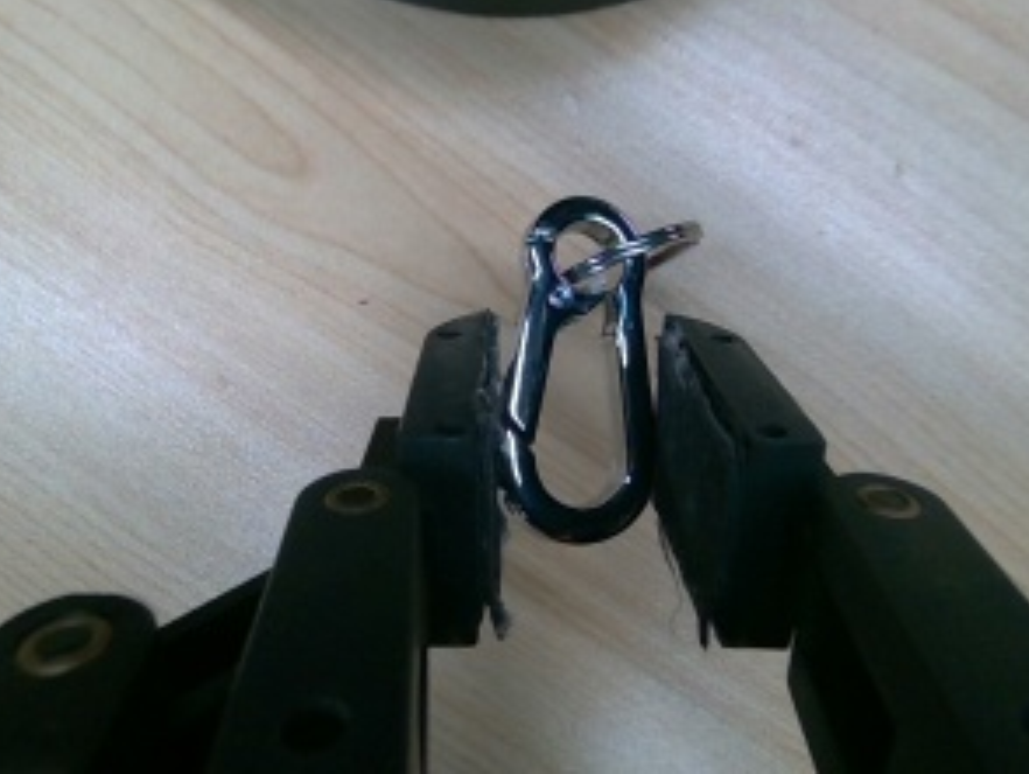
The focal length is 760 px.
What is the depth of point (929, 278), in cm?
14.3
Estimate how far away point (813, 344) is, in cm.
14.2
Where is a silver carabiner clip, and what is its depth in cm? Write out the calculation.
Position in the image: (565, 292)
Edges: (556, 536), (617, 212)
Apparent size = √((617 - 556)² + (536 - 212)²) = 330 px
Actual size ≈ 4.7 cm
Distance = focal length × actual size / apparent size = 760 × 4.7 / 330 = 10.8 cm
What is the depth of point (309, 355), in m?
0.138
